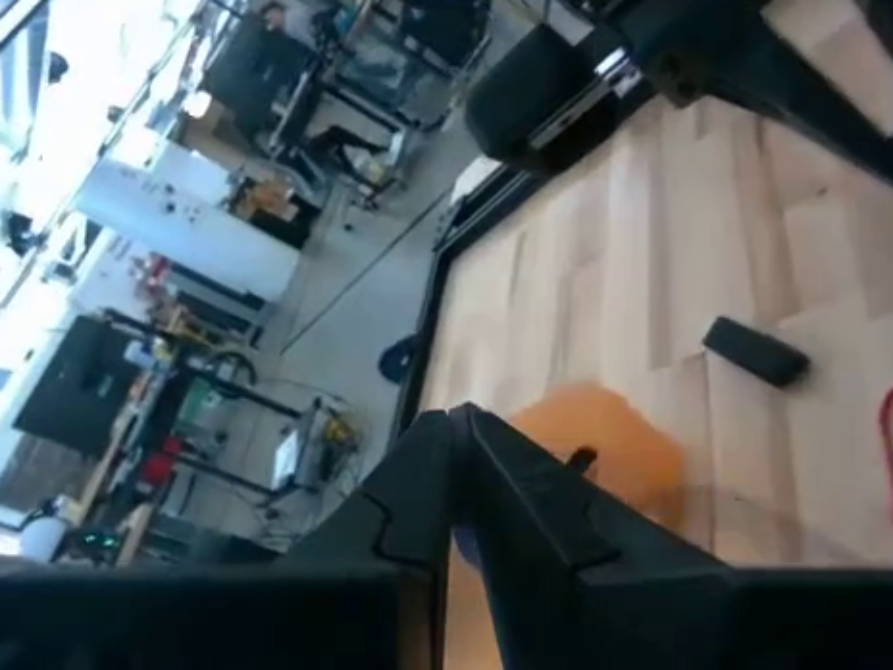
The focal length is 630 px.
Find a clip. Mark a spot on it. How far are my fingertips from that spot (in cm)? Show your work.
Where the fingertips would meet: pixel (459, 438), depth ≈ 11.0 cm
Clip: pixel (753, 347), depth ≈ 32.1 cm
Ahead = object depth − fingertip depth = 32.1 − 11.0 = 21.1 cm
Right of the fingertips ≈ 17.2 cm
Down from the fingertips ≈ -1.0 cm
Distance = √(ahead² + right² + down²) = √(21.1² + 17.2² + (-1.0)²) = 27.2 cm
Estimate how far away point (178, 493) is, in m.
3.668
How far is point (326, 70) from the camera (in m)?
4.115
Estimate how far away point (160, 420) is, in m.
3.385
